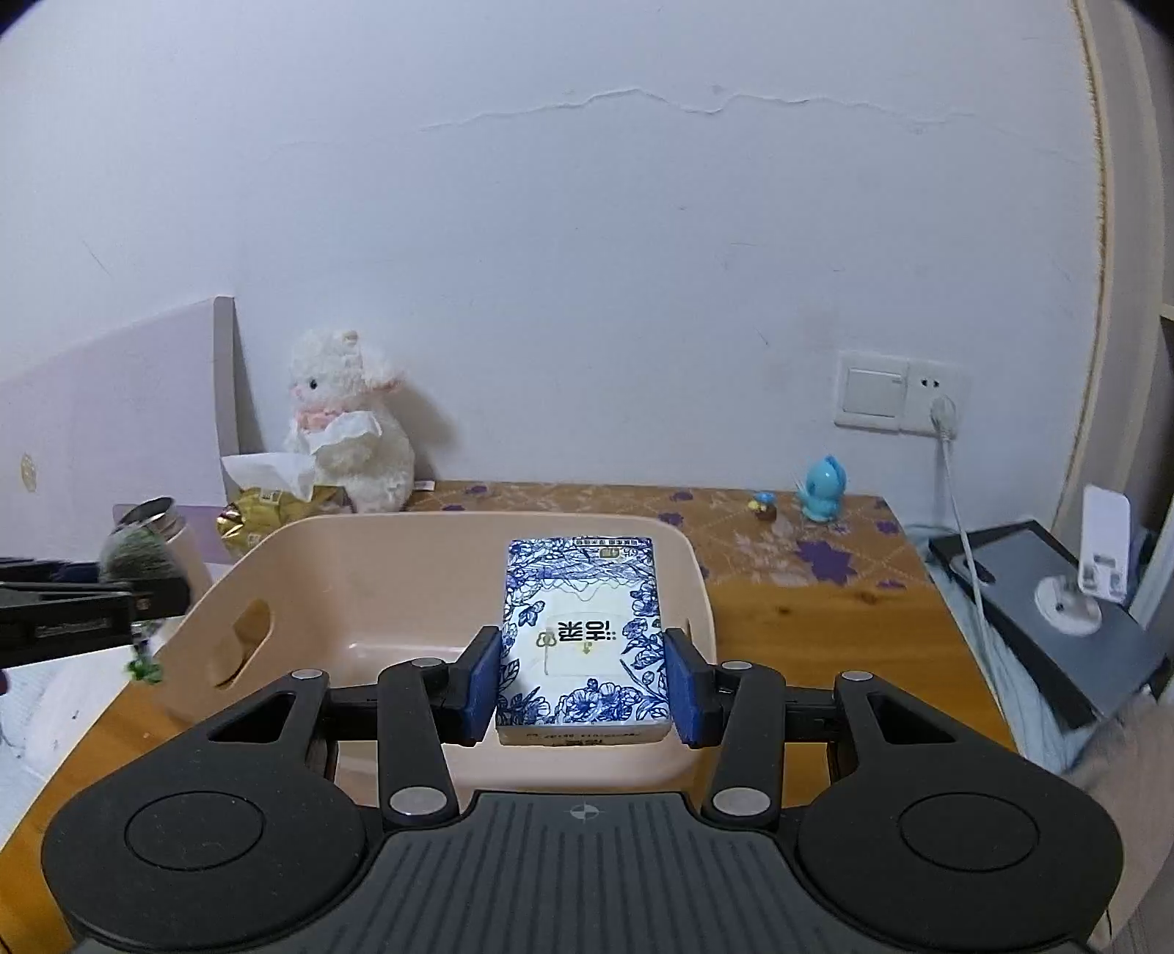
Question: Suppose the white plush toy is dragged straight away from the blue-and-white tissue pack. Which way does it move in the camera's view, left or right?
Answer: left

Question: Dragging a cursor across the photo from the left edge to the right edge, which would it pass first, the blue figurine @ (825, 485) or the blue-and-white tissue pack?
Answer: the blue-and-white tissue pack

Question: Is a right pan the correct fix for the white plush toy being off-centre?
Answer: no

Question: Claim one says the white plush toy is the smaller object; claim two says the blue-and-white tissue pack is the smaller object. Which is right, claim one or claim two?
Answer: claim two

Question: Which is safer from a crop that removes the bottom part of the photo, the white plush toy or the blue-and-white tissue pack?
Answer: the white plush toy

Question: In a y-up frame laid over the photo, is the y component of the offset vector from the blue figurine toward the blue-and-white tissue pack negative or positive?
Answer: negative

